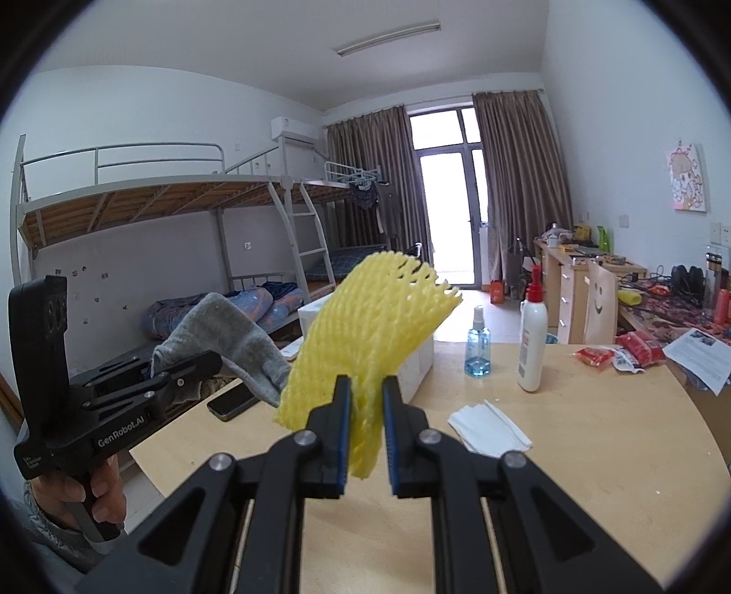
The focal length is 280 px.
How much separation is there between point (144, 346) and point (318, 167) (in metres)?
3.307

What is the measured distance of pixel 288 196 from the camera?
1.948 meters

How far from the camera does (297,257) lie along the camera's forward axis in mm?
1885

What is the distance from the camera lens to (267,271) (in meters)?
3.037

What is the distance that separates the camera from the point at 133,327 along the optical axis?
1671mm

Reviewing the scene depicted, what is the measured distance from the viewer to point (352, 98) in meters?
3.252

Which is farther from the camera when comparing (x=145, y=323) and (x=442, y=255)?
(x=442, y=255)

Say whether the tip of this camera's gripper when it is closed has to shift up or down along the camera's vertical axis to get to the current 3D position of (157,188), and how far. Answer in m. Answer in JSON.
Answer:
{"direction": "up", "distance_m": 0.734}

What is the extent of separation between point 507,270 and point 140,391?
3.416 metres

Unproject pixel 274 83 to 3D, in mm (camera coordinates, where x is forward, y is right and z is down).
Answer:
(2500, -1145, -2859)

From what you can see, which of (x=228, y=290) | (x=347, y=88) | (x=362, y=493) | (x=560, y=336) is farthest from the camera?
(x=347, y=88)

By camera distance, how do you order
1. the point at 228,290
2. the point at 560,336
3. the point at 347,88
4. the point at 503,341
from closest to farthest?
the point at 560,336
the point at 503,341
the point at 228,290
the point at 347,88

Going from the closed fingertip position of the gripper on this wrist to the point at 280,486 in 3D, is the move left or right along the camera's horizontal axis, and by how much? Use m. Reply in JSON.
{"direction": "left", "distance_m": 0.021}

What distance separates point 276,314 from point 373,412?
1.827 meters

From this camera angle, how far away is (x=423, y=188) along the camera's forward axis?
348.1cm

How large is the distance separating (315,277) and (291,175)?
1.429m

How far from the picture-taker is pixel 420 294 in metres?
0.119

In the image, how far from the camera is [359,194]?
2830 mm

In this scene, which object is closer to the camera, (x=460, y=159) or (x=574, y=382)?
(x=574, y=382)

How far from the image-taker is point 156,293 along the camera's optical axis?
6.165 feet

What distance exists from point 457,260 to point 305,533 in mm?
3841

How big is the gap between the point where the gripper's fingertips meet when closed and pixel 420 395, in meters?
0.339

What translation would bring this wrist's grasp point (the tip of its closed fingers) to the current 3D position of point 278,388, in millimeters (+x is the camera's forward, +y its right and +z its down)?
(70, -67, 21)

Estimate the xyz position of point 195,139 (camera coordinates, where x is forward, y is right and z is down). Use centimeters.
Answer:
(198.5, -167.5, -169.5)

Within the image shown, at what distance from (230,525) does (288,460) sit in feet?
0.083

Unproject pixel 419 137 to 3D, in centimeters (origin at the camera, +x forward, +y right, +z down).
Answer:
(332.7, 75.3, -242.8)

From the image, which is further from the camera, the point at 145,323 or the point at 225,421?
the point at 145,323
